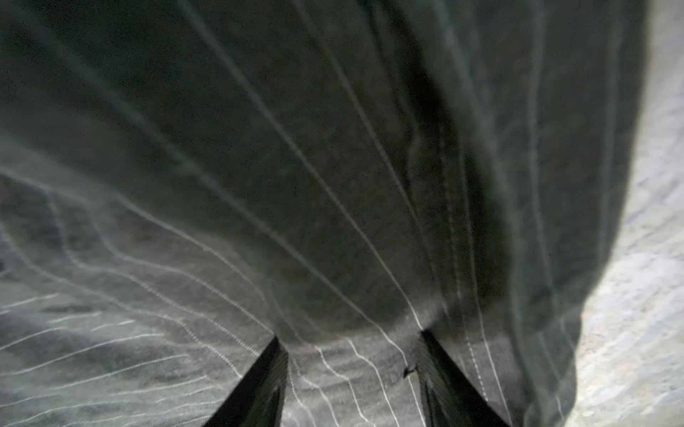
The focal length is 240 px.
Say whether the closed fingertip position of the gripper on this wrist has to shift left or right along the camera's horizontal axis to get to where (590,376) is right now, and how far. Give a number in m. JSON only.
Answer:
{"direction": "right", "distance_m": 0.111}

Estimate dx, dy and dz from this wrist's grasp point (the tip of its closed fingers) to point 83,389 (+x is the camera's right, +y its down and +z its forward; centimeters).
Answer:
(-11.3, 2.1, 0.8)

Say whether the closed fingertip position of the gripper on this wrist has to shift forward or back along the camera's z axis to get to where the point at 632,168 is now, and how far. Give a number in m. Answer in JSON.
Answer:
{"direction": "back", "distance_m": 0.033}

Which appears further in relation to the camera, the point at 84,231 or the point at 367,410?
the point at 367,410

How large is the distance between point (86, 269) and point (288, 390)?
0.286ft

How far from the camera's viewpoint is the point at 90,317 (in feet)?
0.270

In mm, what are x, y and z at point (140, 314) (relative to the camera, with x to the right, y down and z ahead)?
(-73, 34, 83)

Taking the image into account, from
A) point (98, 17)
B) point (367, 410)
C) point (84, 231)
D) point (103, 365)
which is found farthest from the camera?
point (367, 410)

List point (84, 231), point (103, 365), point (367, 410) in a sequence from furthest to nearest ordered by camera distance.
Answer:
1. point (367, 410)
2. point (103, 365)
3. point (84, 231)

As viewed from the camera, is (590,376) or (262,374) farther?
(590,376)

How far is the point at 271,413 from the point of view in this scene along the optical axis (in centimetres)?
8.0

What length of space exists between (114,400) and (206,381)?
0.143 feet

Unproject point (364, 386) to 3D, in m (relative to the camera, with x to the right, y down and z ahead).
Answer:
(0.006, 0.077, 0.111)

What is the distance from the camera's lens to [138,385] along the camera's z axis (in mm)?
104

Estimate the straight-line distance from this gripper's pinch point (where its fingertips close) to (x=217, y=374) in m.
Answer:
0.060

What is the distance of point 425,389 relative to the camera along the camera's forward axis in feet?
0.274

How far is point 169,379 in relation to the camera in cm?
10.4

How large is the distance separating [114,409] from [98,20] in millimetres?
151

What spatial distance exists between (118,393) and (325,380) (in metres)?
0.092

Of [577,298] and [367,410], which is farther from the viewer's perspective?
[367,410]

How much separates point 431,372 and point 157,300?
9.3cm

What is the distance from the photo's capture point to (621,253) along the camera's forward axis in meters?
0.073

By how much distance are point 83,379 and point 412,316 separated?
0.137 m

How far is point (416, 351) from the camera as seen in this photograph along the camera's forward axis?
0.099 m

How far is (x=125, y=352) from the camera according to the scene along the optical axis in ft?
0.304

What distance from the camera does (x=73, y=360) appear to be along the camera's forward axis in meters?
0.092

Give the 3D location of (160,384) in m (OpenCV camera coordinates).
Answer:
(-0.083, 0.071, 0.105)
